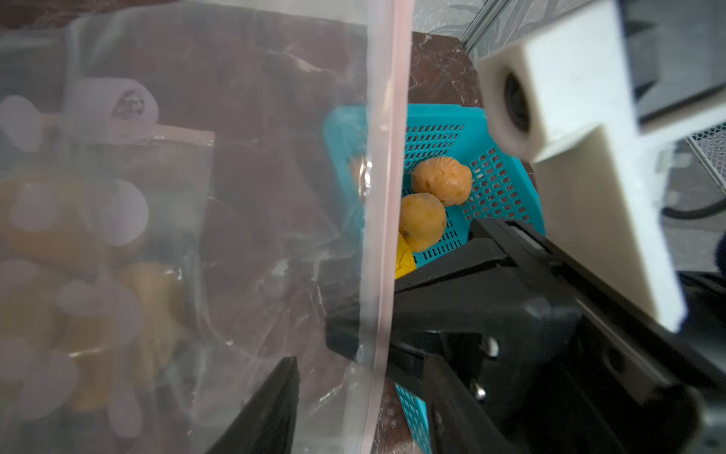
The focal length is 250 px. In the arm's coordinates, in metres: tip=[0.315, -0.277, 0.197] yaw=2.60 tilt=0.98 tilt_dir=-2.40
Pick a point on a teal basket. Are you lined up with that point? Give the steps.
Teal basket: at (444, 128)
Spot straight below the gripper: (357, 369)
Error right in the picture ≈ 0.154 m
Error up in the picture ≈ 0.254 m
Picture right, in the arm's axes = (cos(yaw), sin(yaw)) = (cos(2.60), sin(2.60)) = (-0.857, 0.516)
Picture up, in the arm's axes = (-sin(yaw), cos(yaw)) = (-0.516, -0.857)
Move = error right × picture right + error up × picture up = 0.154 × (-0.857, 0.516) + 0.254 × (-0.516, -0.857) = (-0.263, -0.138) m
New position = tip + move = (0.315, -0.277) + (-0.263, -0.138) = (0.052, -0.415) m
Distance to move = √((-0.263)² + (-0.138)²) = 0.297 m
Lined up (within 0.02 m)? 0.297 ≥ 0.02, so no
